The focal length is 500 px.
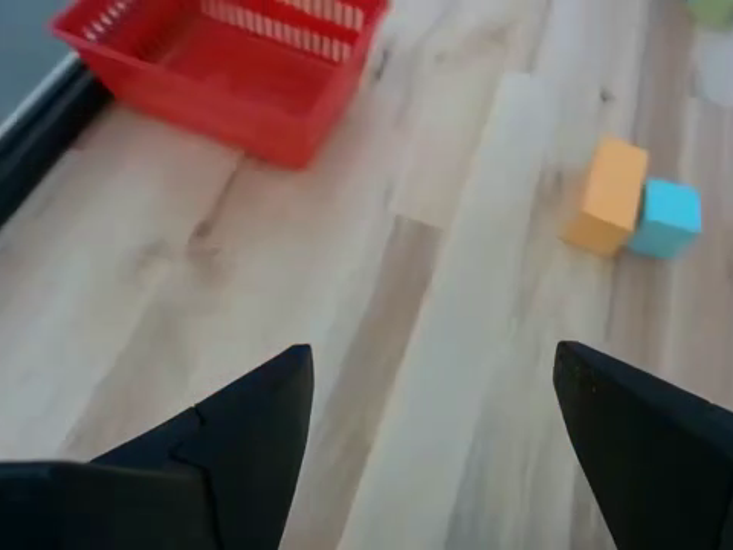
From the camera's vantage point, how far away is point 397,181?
0.299 meters

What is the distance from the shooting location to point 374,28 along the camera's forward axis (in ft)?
0.922

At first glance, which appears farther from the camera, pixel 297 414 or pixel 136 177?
pixel 136 177

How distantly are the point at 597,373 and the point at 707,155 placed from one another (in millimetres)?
317

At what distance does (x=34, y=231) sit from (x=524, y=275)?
0.883ft

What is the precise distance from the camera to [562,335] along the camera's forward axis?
258 mm

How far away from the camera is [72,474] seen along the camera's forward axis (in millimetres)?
39

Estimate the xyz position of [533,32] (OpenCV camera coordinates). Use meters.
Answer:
(0.127, -0.183, 0.368)

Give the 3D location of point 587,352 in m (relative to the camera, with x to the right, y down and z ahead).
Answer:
(0.044, 0.016, 0.097)

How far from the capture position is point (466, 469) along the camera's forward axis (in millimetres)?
226

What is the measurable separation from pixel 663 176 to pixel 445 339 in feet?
0.617

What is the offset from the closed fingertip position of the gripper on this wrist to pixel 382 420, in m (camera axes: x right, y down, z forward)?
(-0.007, 0.049, 0.126)

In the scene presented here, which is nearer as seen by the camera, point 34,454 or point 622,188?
point 34,454

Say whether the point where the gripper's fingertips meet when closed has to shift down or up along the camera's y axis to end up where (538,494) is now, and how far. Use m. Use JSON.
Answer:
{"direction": "down", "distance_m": 0.081}

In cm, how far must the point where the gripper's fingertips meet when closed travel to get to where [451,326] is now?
15.3

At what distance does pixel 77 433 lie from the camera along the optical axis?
228mm

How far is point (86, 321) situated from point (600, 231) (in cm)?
27.3

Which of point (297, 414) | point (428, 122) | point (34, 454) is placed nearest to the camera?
point (297, 414)

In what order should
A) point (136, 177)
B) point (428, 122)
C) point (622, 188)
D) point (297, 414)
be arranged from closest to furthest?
point (297, 414)
point (622, 188)
point (136, 177)
point (428, 122)

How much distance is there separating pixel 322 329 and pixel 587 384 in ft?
0.583

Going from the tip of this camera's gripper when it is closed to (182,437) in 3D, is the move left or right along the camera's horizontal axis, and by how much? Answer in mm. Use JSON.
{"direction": "left", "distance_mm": 39}

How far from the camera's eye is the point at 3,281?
0.854ft

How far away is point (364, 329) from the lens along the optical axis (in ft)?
0.840

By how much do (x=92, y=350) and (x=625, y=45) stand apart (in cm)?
41.1

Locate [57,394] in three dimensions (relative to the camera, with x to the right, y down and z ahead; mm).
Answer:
(-144, 56, 235)

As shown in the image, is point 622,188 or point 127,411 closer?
point 127,411

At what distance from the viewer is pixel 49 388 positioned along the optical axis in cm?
23.7
